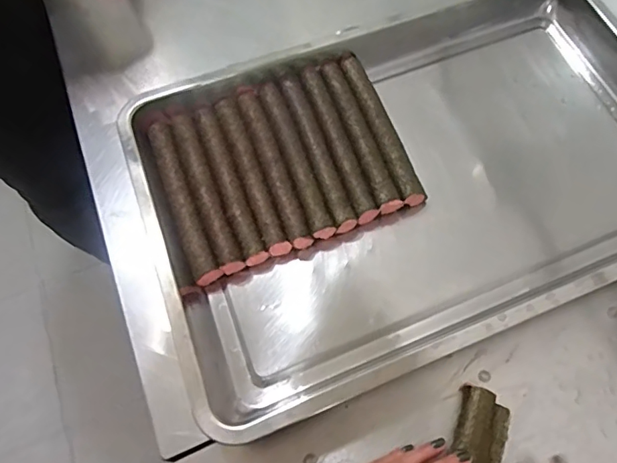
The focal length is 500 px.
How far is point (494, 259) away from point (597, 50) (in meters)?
0.32

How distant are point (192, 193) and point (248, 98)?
0.431ft

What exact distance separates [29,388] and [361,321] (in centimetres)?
119.9

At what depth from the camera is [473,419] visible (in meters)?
0.43

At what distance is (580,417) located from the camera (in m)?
0.44

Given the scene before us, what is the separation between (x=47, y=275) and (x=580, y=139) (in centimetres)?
134.1

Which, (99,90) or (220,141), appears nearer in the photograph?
(220,141)

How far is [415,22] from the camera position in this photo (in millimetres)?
603

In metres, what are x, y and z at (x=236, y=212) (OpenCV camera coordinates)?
(-0.073, -0.019, 0.536)

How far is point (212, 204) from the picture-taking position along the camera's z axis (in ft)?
1.77

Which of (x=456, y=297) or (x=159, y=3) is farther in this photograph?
(x=159, y=3)

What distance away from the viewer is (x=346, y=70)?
595mm

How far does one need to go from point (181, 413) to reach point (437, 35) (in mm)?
512

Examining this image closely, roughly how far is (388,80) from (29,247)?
3.876 feet

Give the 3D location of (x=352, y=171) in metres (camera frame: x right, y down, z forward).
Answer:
(0.049, -0.064, 0.543)

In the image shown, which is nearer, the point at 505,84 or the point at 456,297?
the point at 456,297

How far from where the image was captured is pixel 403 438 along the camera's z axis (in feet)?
1.48

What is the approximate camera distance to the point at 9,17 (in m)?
0.75

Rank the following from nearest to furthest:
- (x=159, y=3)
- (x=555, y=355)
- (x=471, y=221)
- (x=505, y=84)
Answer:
1. (x=555, y=355)
2. (x=471, y=221)
3. (x=505, y=84)
4. (x=159, y=3)

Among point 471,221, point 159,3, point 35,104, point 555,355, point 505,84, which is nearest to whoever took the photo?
point 555,355

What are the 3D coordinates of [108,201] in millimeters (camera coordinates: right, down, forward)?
(-214, -33, 578)

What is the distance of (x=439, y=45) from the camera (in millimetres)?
613

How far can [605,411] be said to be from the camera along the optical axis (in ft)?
1.44
